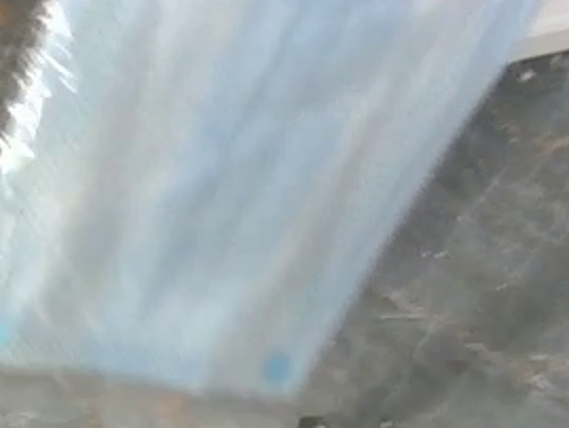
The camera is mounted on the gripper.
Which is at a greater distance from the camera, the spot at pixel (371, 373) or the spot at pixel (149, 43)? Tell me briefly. Probably the spot at pixel (371, 373).
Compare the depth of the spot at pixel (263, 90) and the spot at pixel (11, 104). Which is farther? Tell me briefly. The spot at pixel (11, 104) sits farther back.
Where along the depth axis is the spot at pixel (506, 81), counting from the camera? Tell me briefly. Close to 12.0 inches.
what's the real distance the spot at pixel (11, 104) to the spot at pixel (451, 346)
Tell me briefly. It's about 7.6 inches.
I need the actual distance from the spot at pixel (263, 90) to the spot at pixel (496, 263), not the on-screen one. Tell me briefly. Estimated: 5.0 inches.
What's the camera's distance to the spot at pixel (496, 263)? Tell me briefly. 11.0 inches, roughly.
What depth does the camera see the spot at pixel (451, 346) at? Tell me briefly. Roughly 10.7 inches.
